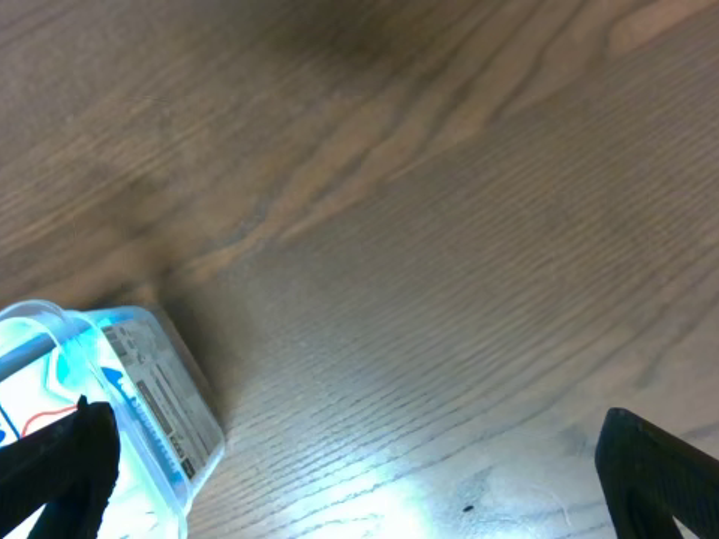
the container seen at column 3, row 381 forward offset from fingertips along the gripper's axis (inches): 6
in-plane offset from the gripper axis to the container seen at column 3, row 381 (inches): left by 8; down by 4
